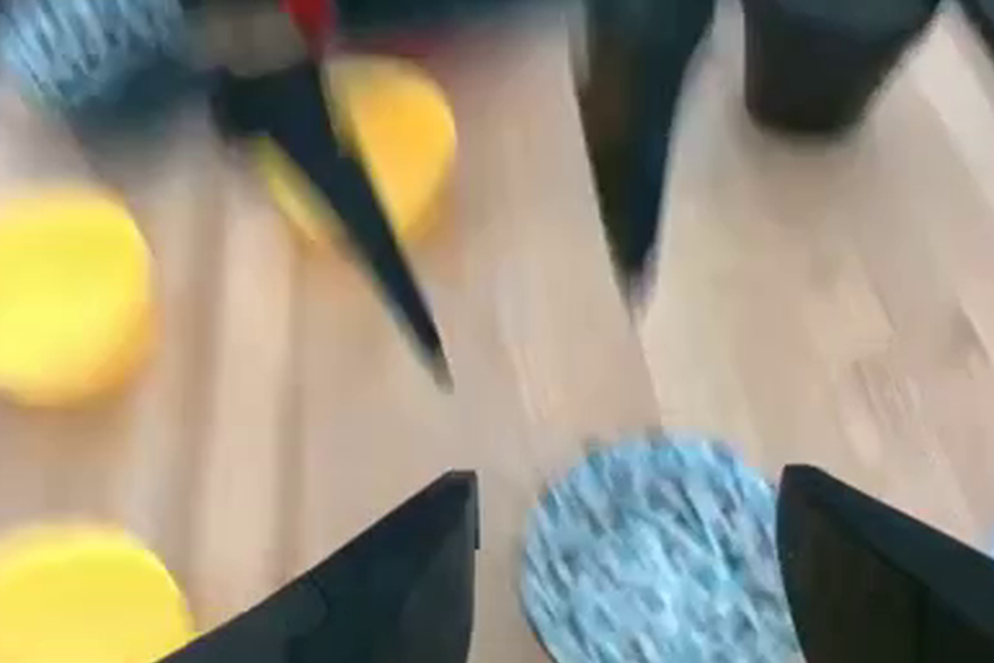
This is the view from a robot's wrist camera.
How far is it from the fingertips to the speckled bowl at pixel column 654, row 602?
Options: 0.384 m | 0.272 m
0.272 m
